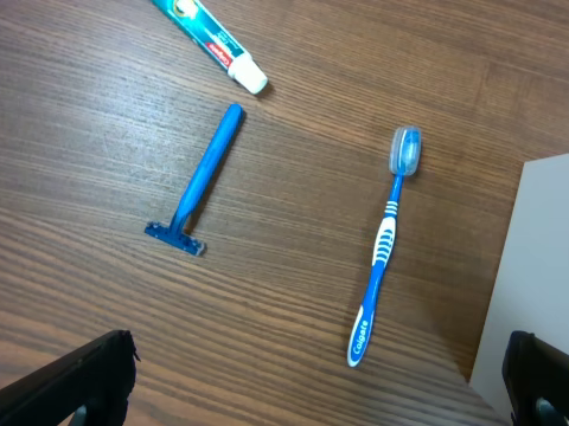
Input: How much reach is still needed along the approach axis to get level with the toothbrush handle located at 385,234 (mm)? Just the number.
Output: 178
Input: How much reach is still needed along the approach axis to get level with the small toothpaste tube located at 198,21 (mm)? Just the number.
Output: 230
Input: How much reach is still needed along the approach axis to get level with the blue toothbrush located at 407,140 (mm)? Just the number.
Output: 201
